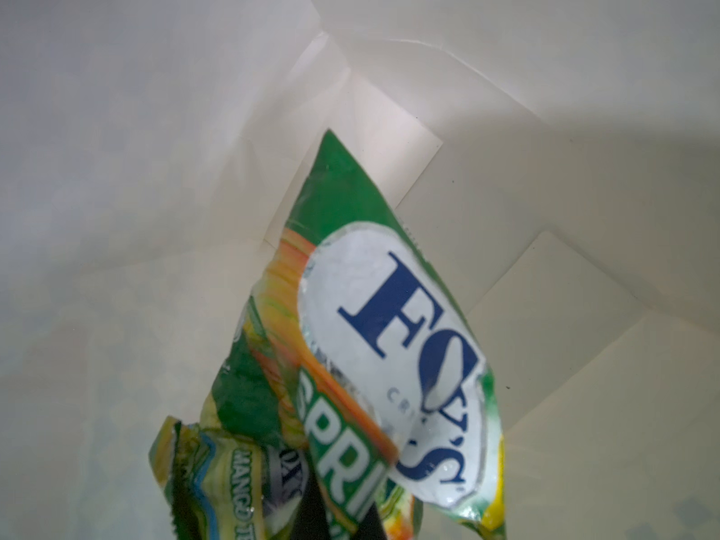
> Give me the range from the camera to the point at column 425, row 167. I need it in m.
It's roughly 0.242 metres from the lens.
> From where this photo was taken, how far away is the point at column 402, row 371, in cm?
It's 6.7 centimetres away.
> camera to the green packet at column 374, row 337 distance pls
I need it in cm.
Roughly 6.6 centimetres.
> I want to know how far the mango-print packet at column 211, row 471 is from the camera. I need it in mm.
The mango-print packet at column 211, row 471 sits about 81 millimetres away.
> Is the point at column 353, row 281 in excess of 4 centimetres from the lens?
yep
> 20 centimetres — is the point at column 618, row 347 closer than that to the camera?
nope
